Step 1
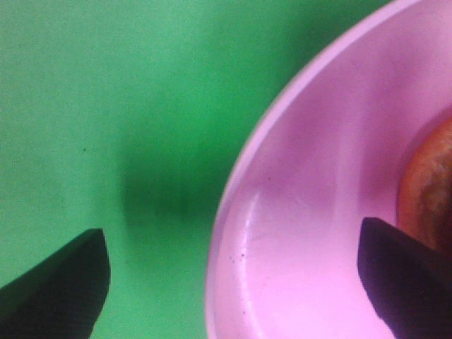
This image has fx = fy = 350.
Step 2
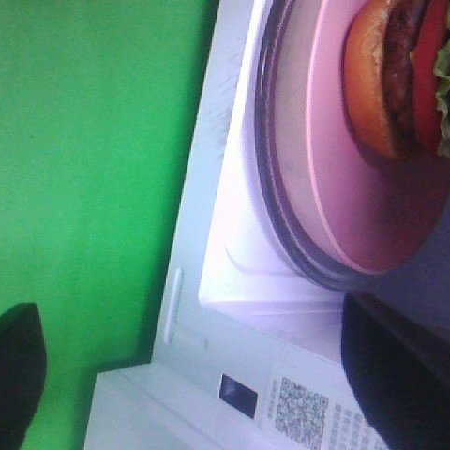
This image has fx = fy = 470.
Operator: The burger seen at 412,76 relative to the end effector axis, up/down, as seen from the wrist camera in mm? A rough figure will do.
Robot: up 48
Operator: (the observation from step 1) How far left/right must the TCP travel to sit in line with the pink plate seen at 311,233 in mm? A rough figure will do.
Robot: right 33
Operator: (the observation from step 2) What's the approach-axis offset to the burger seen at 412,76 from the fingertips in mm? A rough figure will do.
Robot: 149
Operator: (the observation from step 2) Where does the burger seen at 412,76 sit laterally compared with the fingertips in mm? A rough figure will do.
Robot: right 119
